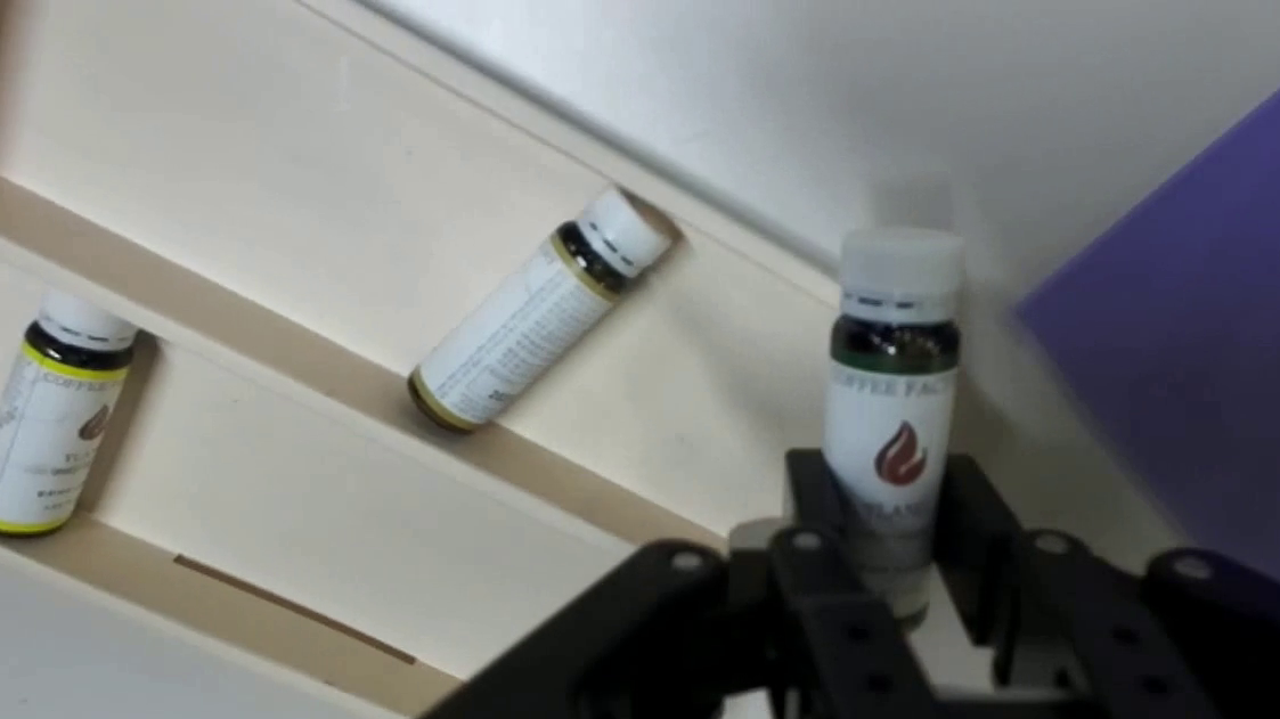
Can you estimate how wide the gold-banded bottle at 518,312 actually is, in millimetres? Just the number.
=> 25
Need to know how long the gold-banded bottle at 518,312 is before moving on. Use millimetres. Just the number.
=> 82
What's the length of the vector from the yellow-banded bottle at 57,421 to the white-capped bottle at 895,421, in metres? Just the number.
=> 0.223
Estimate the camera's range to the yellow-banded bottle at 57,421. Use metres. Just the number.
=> 0.225
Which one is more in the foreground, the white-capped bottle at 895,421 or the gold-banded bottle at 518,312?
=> white-capped bottle
